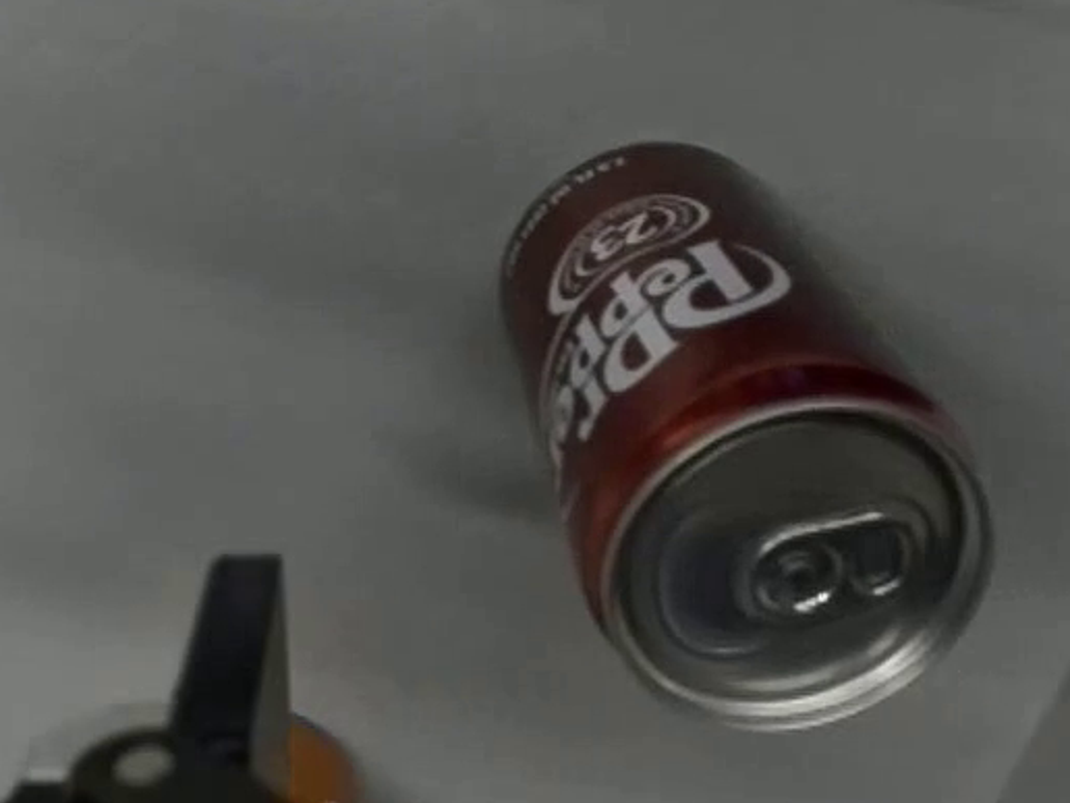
how wide would u say the can at x=768, y=488 is
Answer in inches.
Answer: My estimate is 2.1 inches.
Depth of the can at x=768, y=488 from the viewer, in inches?
Answer: Depth: 7.9 inches.
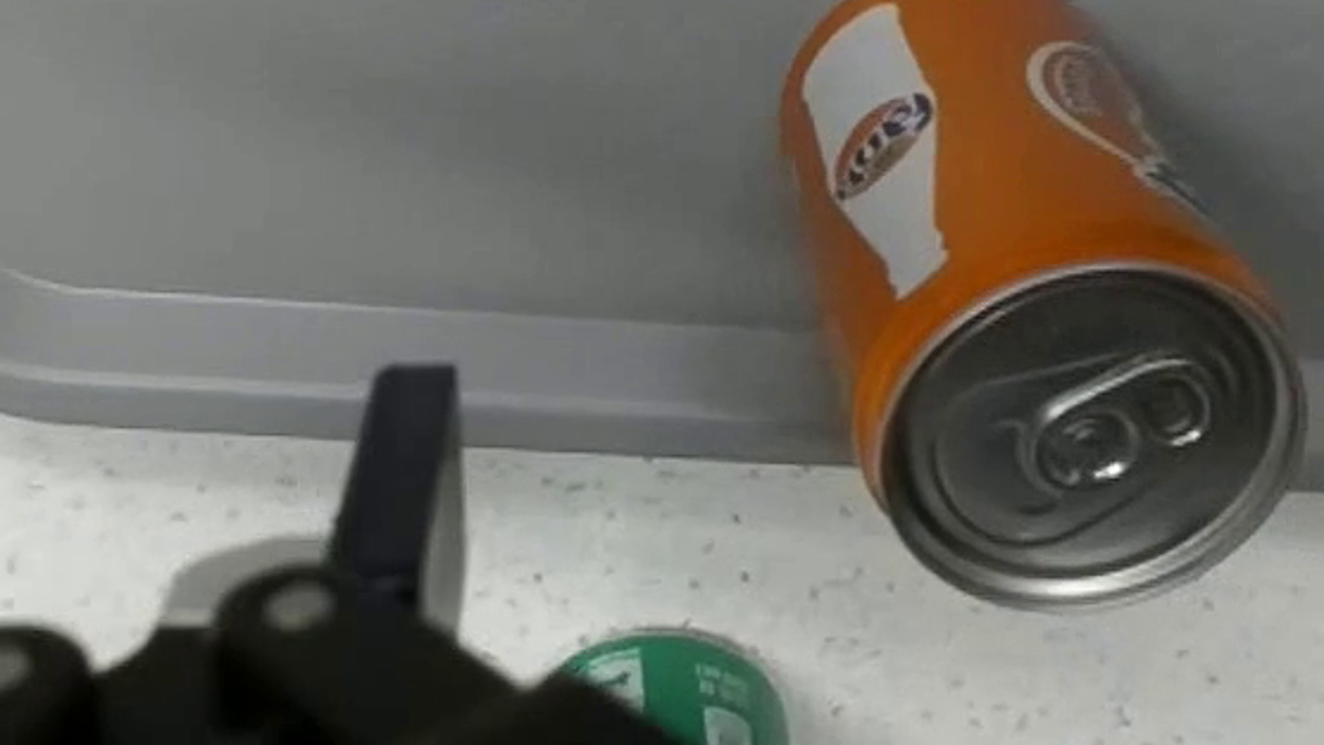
how wide would u say the small orange cylindrical metal can is
Answer in inches.
Answer: My estimate is 2.1 inches.
Depth of the small orange cylindrical metal can from the viewer, in inches?
Answer: Depth: 8.6 inches.
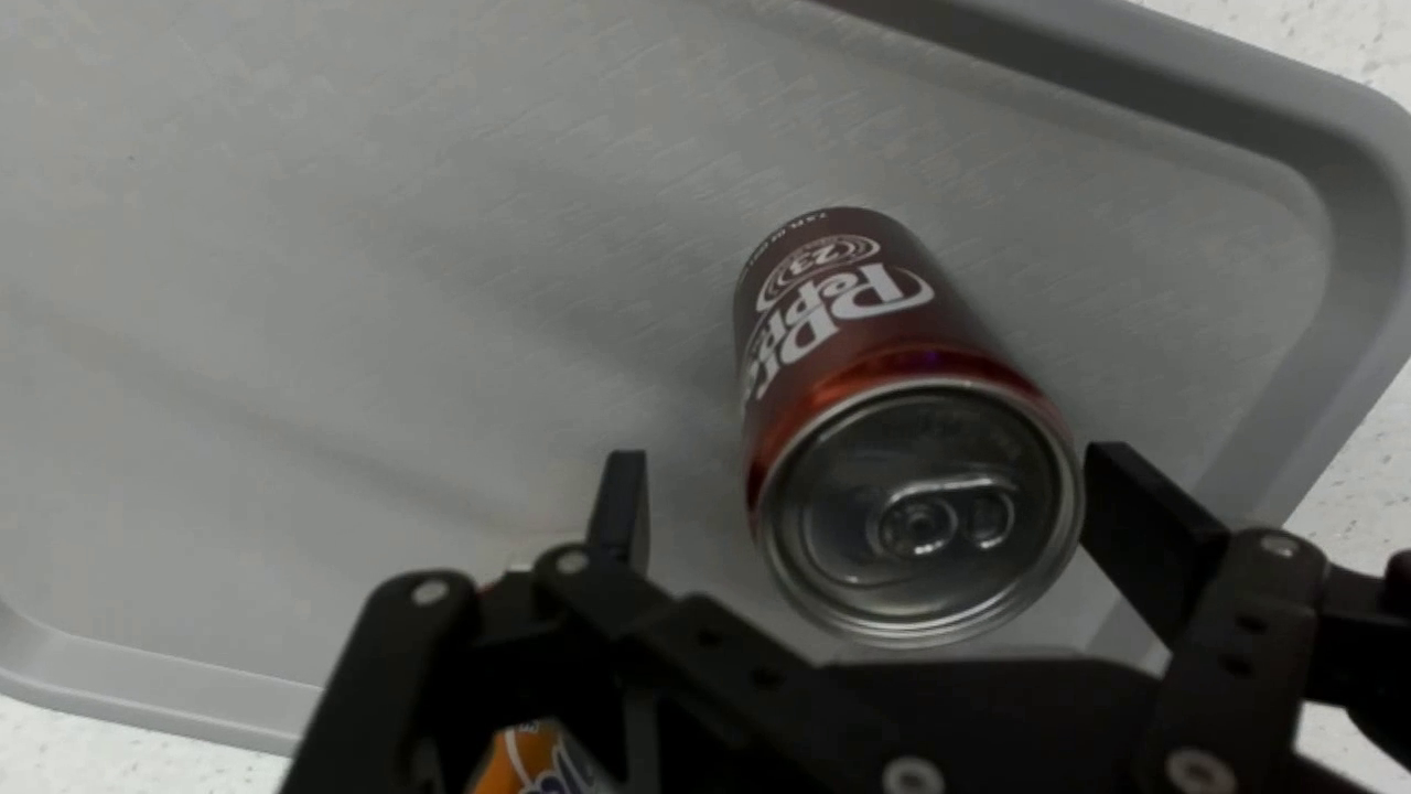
Depth of the grey rectangular tray from the viewer, in inches?
Answer: Depth: 8.5 inches.
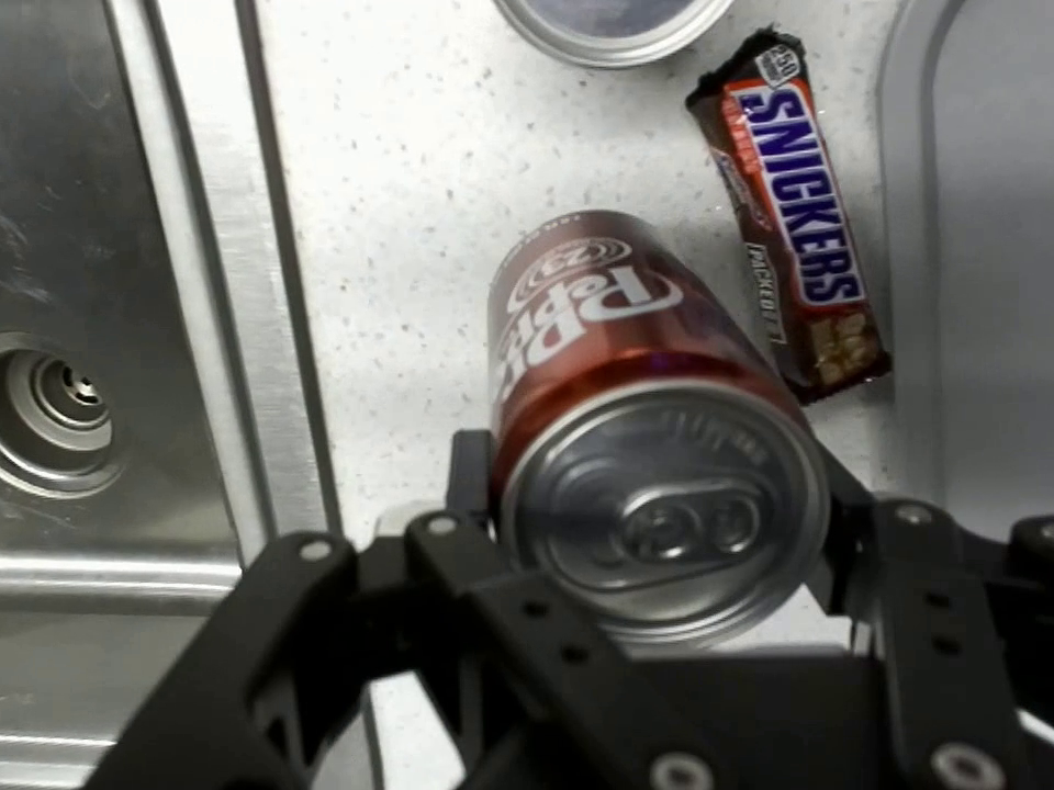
Depth of the small orange cylindrical metal can from the viewer, in inches?
Answer: Depth: 5.4 inches.
